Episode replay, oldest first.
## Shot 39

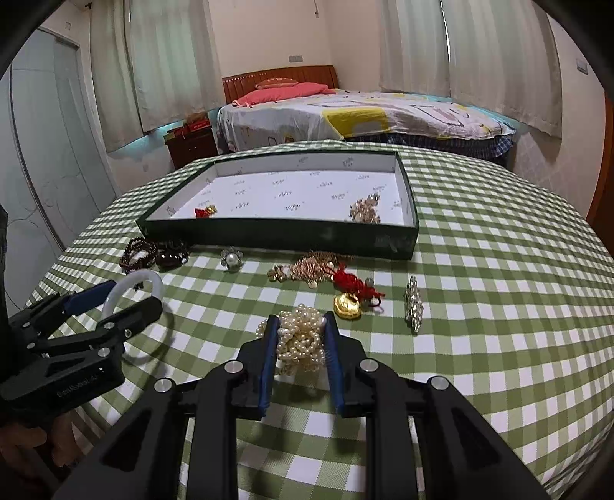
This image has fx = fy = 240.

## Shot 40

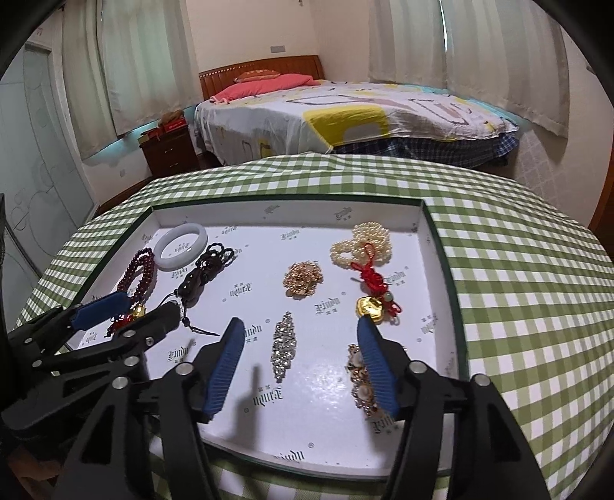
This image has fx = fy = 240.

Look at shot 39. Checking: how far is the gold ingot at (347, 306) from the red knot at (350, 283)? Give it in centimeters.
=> 1.8 cm.
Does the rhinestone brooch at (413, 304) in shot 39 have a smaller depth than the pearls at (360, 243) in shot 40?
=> Yes.
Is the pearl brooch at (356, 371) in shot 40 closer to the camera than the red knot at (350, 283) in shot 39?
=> Yes.
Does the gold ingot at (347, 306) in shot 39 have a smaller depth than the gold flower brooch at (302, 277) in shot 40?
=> Yes.
